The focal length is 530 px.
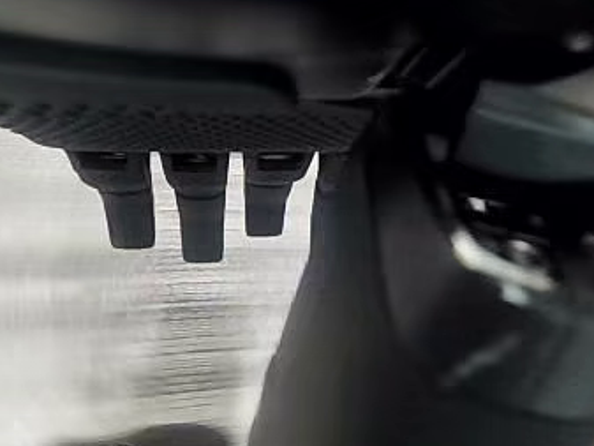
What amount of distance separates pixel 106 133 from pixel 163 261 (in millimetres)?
516

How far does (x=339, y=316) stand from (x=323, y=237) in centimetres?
1.1

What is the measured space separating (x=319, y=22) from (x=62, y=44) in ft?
0.093

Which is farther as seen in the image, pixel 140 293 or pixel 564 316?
pixel 140 293

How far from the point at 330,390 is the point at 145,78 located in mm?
45

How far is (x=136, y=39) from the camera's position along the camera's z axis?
0.057 metres

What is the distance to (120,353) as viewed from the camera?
56.1 centimetres

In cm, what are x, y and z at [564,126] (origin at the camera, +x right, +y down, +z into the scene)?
(2.9, -1.1, 6.1)

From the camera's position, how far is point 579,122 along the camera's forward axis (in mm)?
61

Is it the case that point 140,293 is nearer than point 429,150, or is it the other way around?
point 429,150

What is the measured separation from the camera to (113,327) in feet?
1.846

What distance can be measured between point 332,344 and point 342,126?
0.030 m

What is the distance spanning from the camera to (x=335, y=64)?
2.40 inches

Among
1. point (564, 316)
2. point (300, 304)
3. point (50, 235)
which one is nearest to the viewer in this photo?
point (564, 316)

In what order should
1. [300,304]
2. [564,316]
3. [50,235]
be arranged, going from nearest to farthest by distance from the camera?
[564,316] < [300,304] < [50,235]

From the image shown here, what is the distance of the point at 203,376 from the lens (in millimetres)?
571

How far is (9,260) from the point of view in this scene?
53.9cm

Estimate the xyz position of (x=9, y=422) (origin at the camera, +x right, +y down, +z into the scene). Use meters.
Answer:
(-0.285, 0.197, 0.521)

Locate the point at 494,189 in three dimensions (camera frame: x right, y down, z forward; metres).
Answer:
(0.022, -0.004, 0.063)

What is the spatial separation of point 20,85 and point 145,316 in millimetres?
539

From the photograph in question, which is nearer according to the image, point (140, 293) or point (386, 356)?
point (386, 356)

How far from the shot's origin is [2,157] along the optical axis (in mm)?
549

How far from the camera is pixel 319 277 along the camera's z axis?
0.071m
